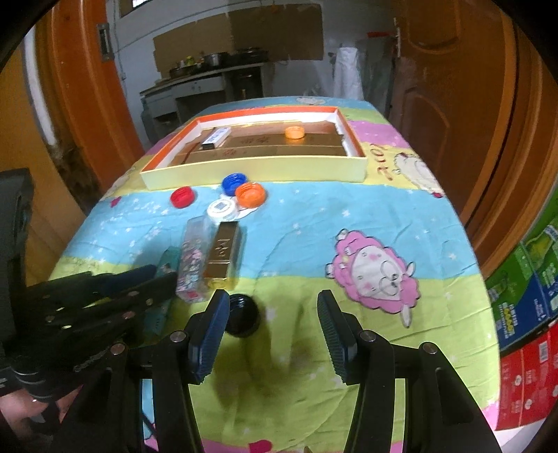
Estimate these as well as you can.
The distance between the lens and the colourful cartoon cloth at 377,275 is 15.7 centimetres.
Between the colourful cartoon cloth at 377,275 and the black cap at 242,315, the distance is 10.7 centimetres.
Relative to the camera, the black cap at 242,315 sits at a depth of 13.4 centimetres.
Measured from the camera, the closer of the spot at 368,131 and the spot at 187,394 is the spot at 187,394.
